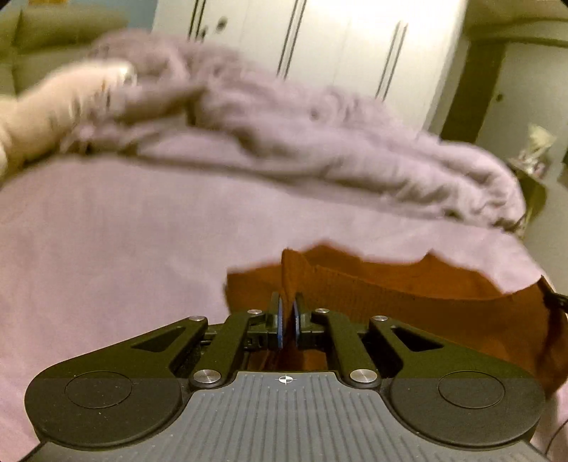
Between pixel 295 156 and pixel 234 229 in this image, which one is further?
pixel 295 156

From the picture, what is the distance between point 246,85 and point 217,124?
239 mm

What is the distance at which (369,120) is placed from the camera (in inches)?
34.21

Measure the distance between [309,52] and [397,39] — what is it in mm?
747

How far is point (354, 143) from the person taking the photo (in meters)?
0.566

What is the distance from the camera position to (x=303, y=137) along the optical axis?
550mm

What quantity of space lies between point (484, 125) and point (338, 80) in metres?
2.088

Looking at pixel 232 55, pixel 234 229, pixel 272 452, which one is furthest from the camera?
pixel 232 55

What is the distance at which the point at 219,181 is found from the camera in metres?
0.494

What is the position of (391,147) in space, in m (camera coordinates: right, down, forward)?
(0.296, -0.239, 0.661)

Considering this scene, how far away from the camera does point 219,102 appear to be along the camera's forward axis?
538mm

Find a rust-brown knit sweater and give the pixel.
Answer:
[408,295]

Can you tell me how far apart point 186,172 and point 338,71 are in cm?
187.0

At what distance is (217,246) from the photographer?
352mm

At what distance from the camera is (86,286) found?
0.238 m

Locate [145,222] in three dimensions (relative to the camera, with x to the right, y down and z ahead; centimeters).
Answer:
(-20.6, -1.7, 35.3)

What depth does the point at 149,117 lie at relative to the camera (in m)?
0.505

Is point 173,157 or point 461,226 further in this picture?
point 461,226
